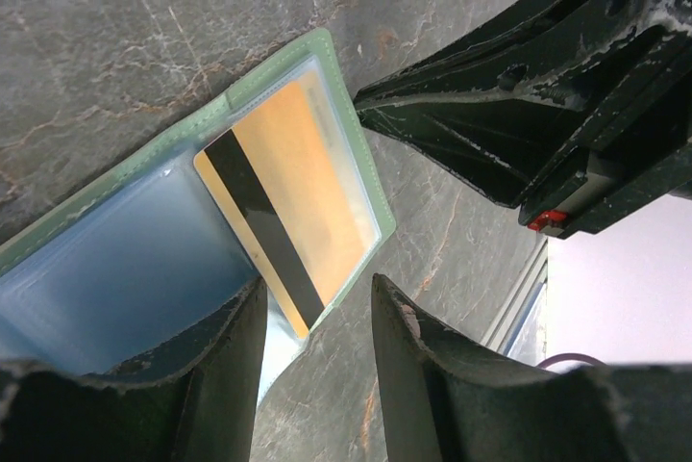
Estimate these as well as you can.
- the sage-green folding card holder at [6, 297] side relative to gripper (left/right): Left.
